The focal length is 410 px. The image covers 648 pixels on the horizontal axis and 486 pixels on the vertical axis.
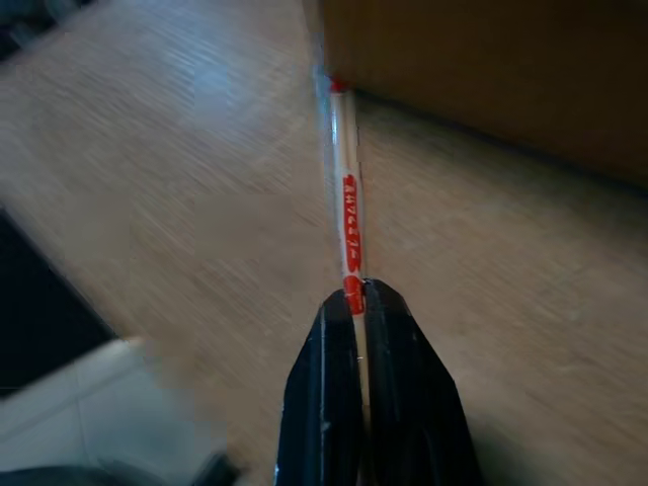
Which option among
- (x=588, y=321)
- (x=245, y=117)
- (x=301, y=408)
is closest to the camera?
(x=301, y=408)

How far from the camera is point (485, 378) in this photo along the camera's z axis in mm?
98

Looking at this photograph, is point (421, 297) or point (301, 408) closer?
point (301, 408)

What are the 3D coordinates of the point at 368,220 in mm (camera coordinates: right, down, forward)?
(13, -6, 122)

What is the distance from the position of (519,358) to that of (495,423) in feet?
0.06

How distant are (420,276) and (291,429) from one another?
0.202 ft

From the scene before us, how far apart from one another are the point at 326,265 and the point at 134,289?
0.06 m

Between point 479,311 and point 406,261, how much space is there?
0.02 meters

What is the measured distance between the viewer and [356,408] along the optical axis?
0.222 ft

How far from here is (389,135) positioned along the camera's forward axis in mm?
135

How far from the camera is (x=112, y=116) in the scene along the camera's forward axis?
0.540ft

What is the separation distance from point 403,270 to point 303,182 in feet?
0.14

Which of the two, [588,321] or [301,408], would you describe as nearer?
[301,408]

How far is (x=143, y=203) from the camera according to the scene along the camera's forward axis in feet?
0.45

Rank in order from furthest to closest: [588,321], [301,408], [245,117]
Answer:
[245,117]
[588,321]
[301,408]

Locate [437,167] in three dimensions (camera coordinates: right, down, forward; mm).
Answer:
(36, -22, 128)

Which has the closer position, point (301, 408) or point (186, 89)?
point (301, 408)

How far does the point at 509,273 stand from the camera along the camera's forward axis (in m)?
0.11

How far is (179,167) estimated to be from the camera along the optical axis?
14.6 cm

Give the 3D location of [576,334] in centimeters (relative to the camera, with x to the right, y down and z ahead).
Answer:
(6.2, 2.3, 10.0)

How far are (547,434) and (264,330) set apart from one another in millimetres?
74

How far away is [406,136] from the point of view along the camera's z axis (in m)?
0.13

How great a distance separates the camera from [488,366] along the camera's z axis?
0.10 m
